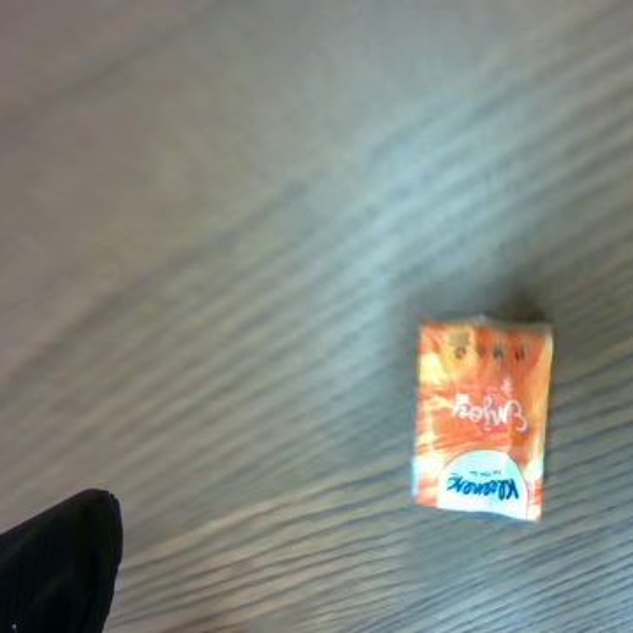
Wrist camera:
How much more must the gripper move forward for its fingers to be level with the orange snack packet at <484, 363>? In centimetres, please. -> 11.6 centimetres
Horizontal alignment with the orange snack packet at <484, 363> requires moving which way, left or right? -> right
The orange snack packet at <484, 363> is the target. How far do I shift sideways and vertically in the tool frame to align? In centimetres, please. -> right: 3.1 centimetres; down: 3.5 centimetres
